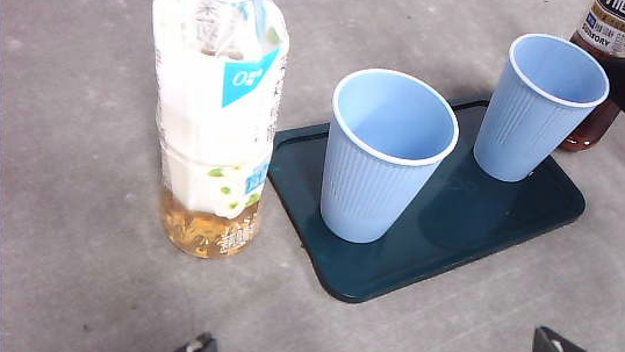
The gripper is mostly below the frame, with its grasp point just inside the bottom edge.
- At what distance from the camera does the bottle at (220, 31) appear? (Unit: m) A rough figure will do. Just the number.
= 0.24
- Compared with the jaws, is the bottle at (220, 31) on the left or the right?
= left
